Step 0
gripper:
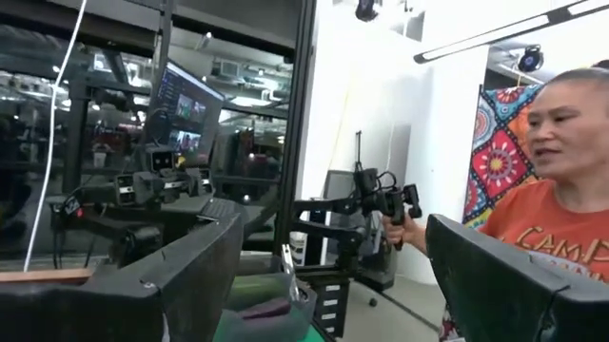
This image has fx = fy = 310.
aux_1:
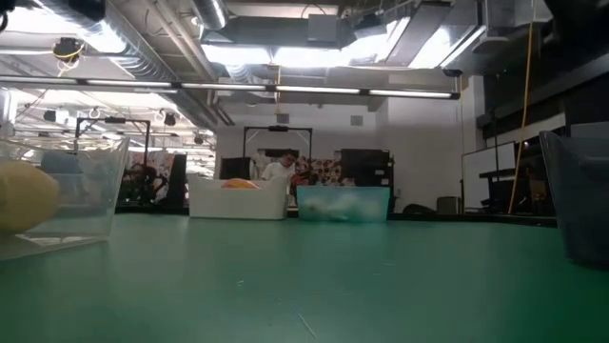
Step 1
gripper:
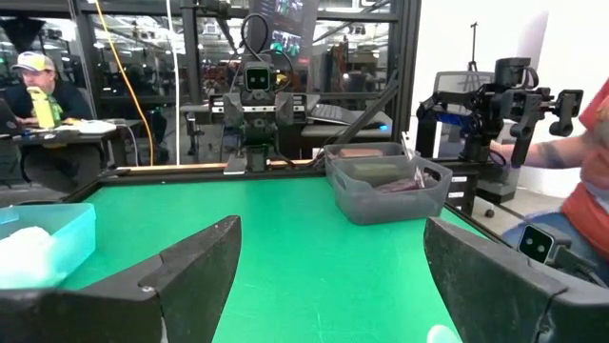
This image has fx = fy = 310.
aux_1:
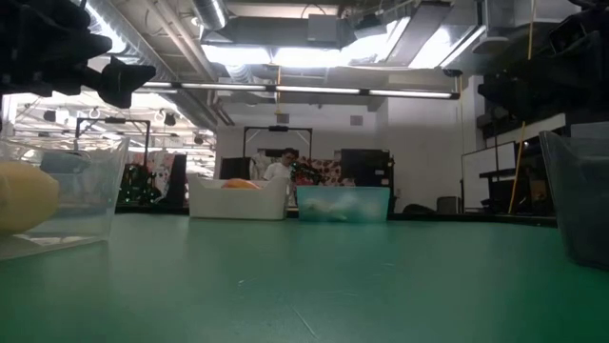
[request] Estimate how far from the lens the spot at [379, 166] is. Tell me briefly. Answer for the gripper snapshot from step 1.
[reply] Roughly 0.64 m.
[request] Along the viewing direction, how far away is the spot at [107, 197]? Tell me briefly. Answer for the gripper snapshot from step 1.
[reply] 0.64 m, roughly.
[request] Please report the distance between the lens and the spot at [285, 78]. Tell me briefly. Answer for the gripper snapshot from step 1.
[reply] About 0.59 m from the camera.
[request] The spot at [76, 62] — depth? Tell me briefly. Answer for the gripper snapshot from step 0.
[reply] 2.89 m.
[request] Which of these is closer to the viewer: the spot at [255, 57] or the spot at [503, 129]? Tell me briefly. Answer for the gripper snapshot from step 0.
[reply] The spot at [503, 129], I think.
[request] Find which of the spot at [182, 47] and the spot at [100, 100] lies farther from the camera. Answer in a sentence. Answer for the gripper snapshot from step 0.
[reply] The more distant is the spot at [182, 47].
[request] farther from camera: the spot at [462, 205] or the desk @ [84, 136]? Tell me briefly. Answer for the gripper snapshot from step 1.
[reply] Probably the desk @ [84, 136].
